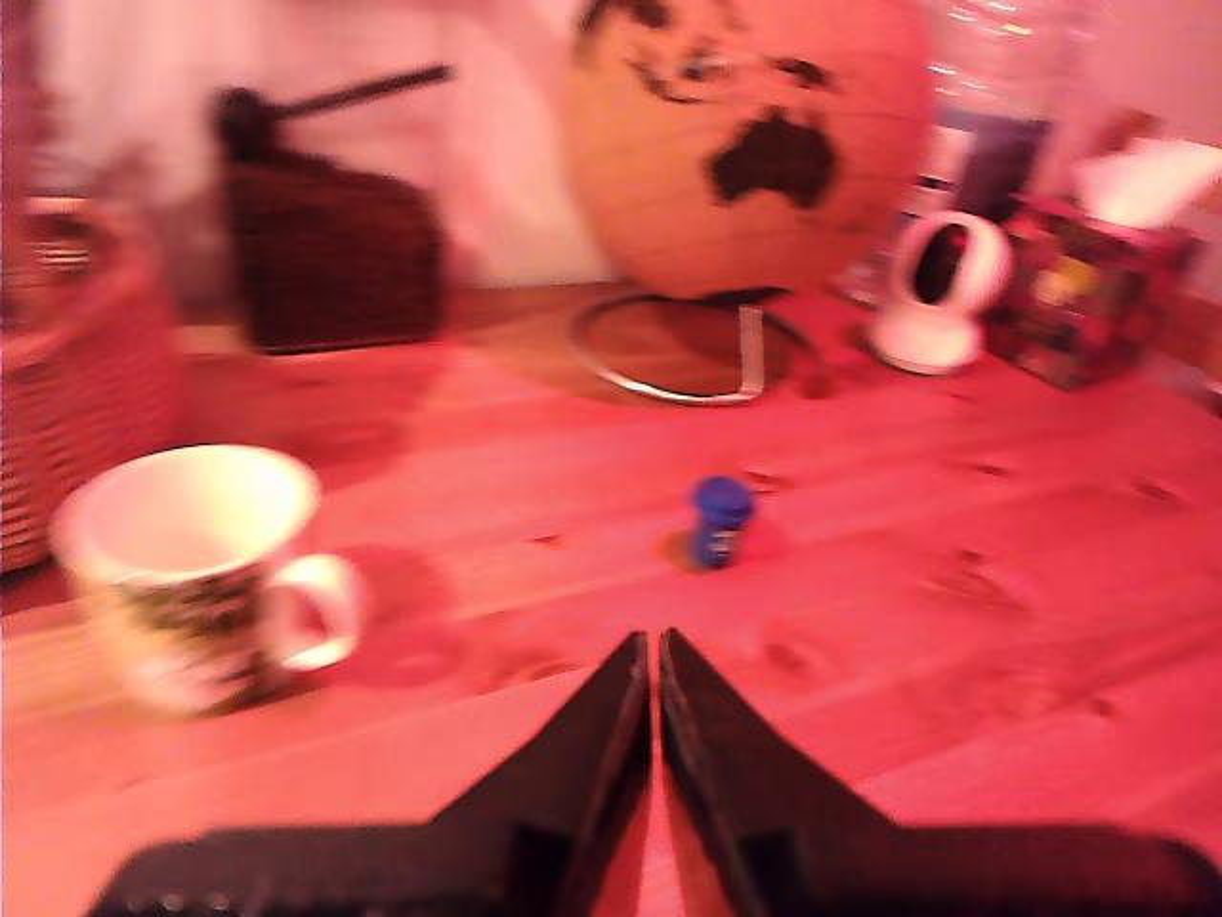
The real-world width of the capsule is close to 0.9 in.
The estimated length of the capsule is 1.9 in.
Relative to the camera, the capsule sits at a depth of 16.9 in.
